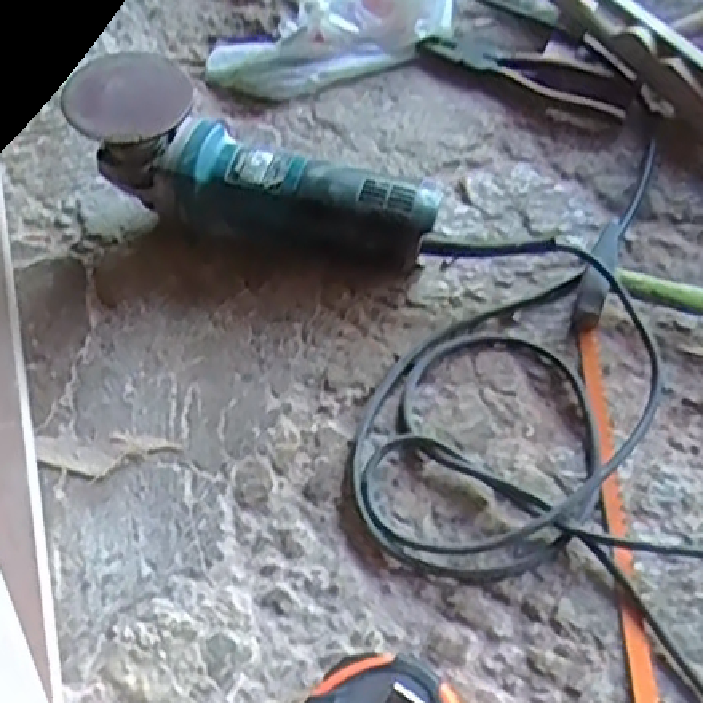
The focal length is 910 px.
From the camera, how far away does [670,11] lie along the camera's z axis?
856 millimetres

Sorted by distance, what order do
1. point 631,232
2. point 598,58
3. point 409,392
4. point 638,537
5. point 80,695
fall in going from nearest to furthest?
point 80,695 → point 638,537 → point 409,392 → point 631,232 → point 598,58

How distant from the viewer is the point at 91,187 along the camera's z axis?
0.729m

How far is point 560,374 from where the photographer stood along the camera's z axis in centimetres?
63.3

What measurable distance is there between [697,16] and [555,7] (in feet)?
0.411

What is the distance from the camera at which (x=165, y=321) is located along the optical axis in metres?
0.652

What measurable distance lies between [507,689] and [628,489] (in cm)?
15.4

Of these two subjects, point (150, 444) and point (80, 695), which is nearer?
point (80, 695)

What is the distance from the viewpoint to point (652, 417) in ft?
2.045

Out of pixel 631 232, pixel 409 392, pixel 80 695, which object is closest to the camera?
pixel 80 695

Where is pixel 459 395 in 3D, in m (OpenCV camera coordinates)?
(0.073, 0.030, 0.623)

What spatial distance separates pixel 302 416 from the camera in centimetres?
61.1

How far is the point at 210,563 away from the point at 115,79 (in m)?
0.344

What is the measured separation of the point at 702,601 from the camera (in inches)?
21.19

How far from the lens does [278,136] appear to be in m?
0.774

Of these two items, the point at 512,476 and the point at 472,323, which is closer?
the point at 512,476

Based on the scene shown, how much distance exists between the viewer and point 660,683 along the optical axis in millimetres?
503

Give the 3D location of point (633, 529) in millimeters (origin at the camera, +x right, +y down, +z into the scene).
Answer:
(172, 109, 563)

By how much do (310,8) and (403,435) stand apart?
1.368 ft

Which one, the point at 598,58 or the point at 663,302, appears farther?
the point at 598,58

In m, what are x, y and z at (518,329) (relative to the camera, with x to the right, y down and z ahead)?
(0.118, -0.015, 0.655)

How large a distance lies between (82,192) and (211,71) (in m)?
0.183

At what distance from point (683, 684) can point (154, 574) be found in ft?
1.007
